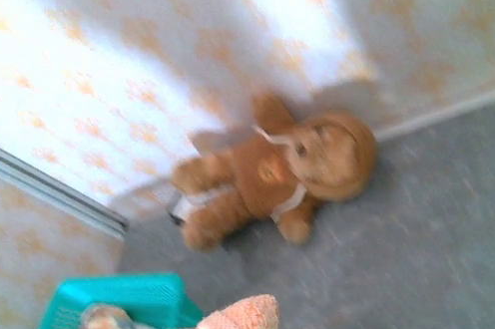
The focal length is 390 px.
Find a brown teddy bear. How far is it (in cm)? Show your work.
Pixel: (291, 166)
Edges: (190, 247), (346, 113)
Size in pixels = √((346 - 190)² + (247 - 113)²) = 206 px
True size ≈ 28.2 cm
Depth = focal length · true size / size in pixels = 390 · 28.2 / 206 = 53.4 cm
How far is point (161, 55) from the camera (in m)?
0.517
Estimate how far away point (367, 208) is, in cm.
51.2
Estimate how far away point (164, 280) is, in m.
0.525
